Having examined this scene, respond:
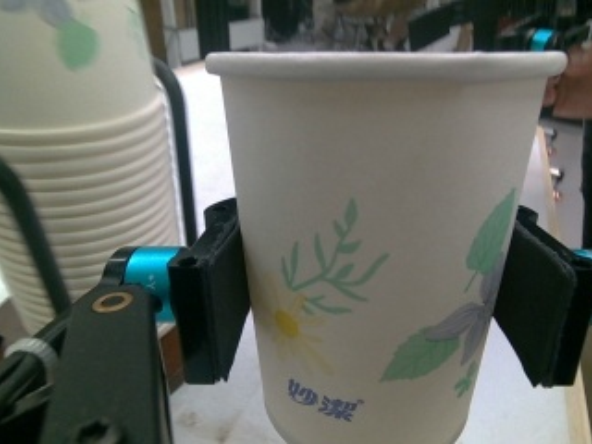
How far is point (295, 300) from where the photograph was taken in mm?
78

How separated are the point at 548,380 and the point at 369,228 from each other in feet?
0.16

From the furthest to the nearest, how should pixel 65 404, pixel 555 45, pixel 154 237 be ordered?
pixel 555 45, pixel 154 237, pixel 65 404

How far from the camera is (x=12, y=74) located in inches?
4.71

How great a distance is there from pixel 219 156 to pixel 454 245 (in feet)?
1.14

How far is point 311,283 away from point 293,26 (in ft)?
14.52

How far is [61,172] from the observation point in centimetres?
13.6

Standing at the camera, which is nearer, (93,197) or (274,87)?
(274,87)

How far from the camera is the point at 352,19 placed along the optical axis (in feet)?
10.42

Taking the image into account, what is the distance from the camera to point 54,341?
67mm

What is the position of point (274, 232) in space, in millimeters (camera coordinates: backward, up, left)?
(-75, -2, 4)

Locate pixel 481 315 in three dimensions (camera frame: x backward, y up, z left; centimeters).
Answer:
(-8.0, -1.9, -3.8)

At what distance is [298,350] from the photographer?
0.271 ft

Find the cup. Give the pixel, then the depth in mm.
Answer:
(372, 250), 66 mm

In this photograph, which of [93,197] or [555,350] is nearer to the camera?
[555,350]

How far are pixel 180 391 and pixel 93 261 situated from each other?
75 millimetres

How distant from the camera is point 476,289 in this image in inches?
2.91

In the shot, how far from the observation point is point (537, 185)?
0.37 metres
